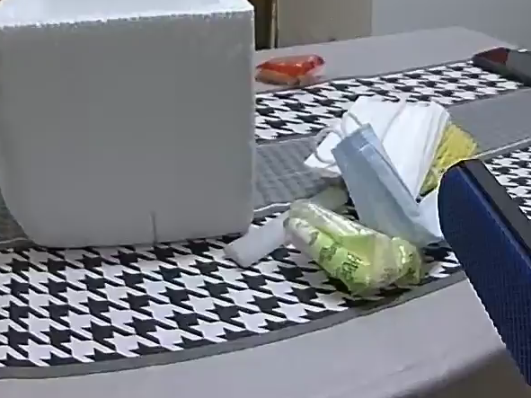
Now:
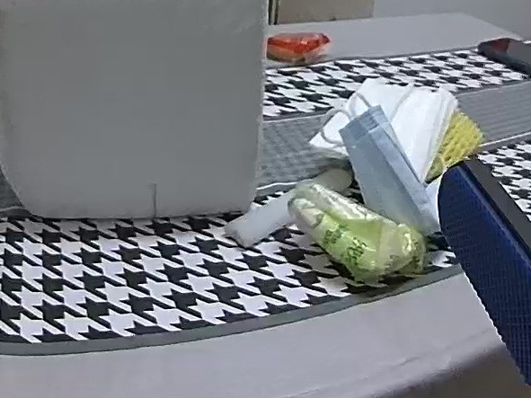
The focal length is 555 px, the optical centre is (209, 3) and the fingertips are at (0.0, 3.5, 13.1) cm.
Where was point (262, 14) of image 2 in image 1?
[250, 42]
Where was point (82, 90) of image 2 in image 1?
[78, 123]
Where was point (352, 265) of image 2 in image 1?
[348, 280]
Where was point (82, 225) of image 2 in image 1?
[85, 253]
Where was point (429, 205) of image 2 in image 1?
[425, 216]
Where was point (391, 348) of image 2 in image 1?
[390, 357]
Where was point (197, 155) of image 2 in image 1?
[193, 181]
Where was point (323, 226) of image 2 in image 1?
[318, 244]
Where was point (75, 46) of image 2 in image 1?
[69, 80]
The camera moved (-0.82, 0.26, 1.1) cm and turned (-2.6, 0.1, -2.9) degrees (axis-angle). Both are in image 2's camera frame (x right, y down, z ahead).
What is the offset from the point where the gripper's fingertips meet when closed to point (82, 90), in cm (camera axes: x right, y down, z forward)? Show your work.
Match in image 1: (78, 123)
Lens distortion: small
Corrected for the turn = (78, 123) rotated by (2.6, -0.1, 2.9) degrees = (73, 90)
Disparity in x = 73 - 82 = -9 px, too small to triangulate
Estimated depth ≈ 30.1 cm
Right of the camera ≈ -7.1 cm
Down from the camera ≈ 4.9 cm
Offset = (right, down, depth) - fingertips = (-7.1, 4.9, 30.1) - (0.0, 3.5, 13.1) = (-7.1, 1.4, 17.0) cm
Between the fingers? no
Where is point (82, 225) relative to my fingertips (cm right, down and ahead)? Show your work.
Match in image 1: (85, 253)
Lens distortion: too large to triangulate
Estimated depth ≈ 31.9 cm
Right of the camera ≈ -7.9 cm
Down from the camera ≈ 13.9 cm
Offset = (right, down, depth) - fingertips = (-7.9, 13.9, 31.9) - (0.0, 3.5, 13.1) = (-7.9, 10.4, 18.8) cm
Between the fingers? no
